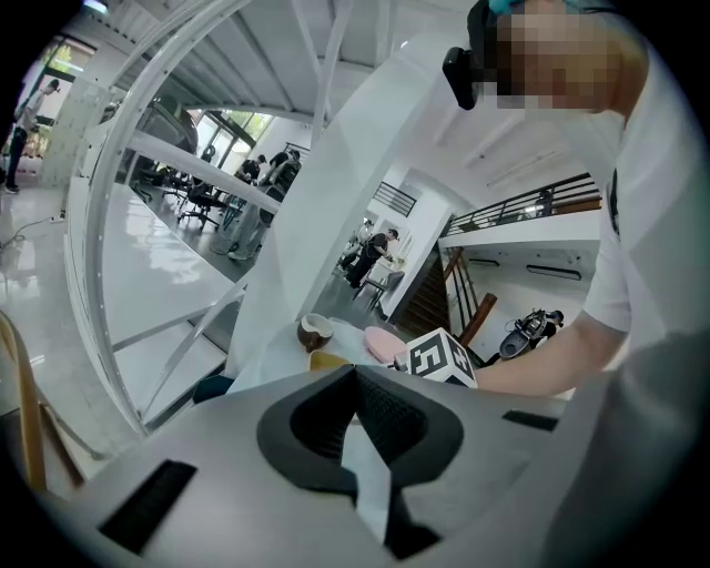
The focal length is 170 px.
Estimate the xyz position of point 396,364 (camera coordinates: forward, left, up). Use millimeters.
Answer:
(222, -59, -116)

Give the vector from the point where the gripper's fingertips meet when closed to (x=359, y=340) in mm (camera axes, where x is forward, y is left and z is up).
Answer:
(511, -11, -164)

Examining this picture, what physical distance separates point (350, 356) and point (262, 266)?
406mm

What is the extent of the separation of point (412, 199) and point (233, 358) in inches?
244.12

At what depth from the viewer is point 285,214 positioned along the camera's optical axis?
18.86 inches

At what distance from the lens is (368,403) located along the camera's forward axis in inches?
3.44

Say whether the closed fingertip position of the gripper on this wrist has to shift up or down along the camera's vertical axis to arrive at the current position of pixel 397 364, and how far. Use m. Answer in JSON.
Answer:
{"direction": "down", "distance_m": 0.061}

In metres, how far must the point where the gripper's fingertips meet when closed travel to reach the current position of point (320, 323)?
0.386

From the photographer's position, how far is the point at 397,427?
6.6cm

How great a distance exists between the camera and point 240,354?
58.0cm

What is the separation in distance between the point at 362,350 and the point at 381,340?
0.411 ft

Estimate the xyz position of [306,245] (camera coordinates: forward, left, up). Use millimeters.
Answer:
(490, 146, 114)

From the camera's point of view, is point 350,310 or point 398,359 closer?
point 398,359

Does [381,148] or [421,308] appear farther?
[421,308]

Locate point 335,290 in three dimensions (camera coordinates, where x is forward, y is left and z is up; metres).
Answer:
(2.732, 0.318, -0.113)

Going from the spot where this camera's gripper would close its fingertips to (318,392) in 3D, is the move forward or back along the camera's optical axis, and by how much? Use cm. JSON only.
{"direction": "back", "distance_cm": 3.7}

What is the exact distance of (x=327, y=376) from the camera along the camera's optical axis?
3.59 inches

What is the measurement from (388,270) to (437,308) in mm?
1330

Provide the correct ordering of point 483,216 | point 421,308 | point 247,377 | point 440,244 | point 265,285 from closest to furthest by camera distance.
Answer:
point 247,377, point 265,285, point 421,308, point 483,216, point 440,244

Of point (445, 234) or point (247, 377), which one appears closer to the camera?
point (247, 377)

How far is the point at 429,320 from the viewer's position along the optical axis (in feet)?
9.700

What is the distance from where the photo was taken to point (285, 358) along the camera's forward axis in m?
0.360

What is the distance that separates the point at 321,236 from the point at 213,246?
7.901 feet

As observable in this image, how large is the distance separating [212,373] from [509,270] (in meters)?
4.908

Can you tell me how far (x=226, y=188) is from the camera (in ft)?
1.013

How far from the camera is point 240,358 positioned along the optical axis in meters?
0.585

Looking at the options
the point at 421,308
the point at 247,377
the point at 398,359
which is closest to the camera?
the point at 398,359
